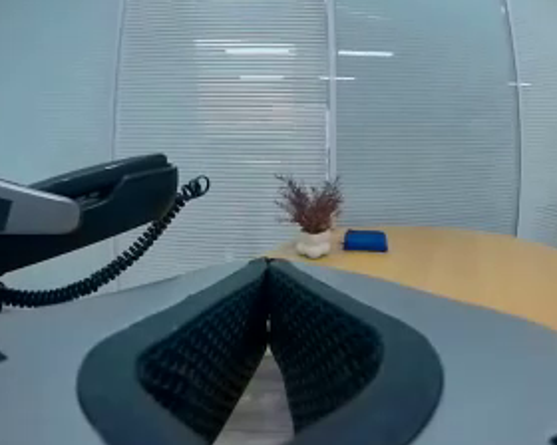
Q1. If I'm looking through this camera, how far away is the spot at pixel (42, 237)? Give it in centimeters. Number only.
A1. 18.2

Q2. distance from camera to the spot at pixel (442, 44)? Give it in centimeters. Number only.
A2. 118.1

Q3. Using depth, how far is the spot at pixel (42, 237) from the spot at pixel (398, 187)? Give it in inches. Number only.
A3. 55.1

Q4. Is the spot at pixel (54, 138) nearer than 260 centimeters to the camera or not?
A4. Yes.

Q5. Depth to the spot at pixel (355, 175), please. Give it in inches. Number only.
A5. 53.1

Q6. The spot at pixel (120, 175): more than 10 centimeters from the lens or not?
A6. Yes.

